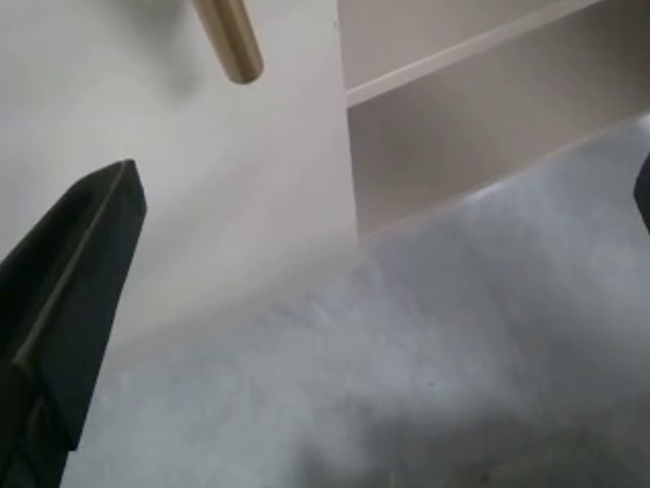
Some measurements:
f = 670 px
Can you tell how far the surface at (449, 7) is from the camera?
around 0.329 m

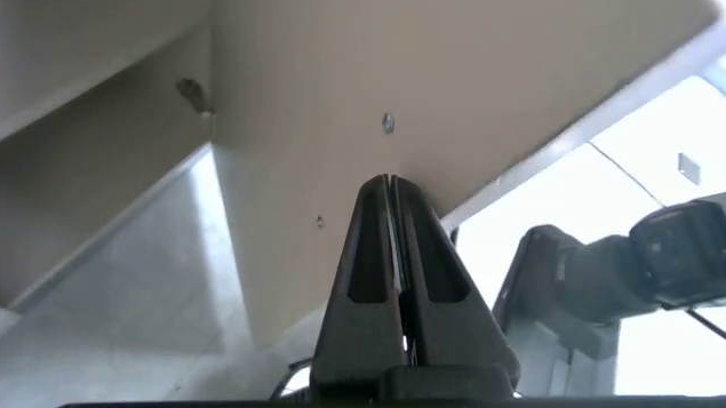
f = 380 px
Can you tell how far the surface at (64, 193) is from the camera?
around 0.544 m

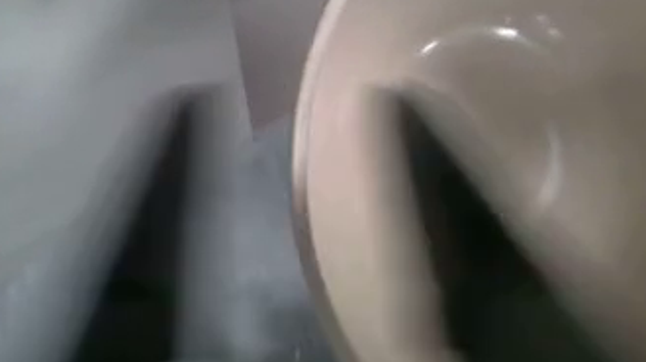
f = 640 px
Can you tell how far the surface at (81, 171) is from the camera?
around 0.392 m

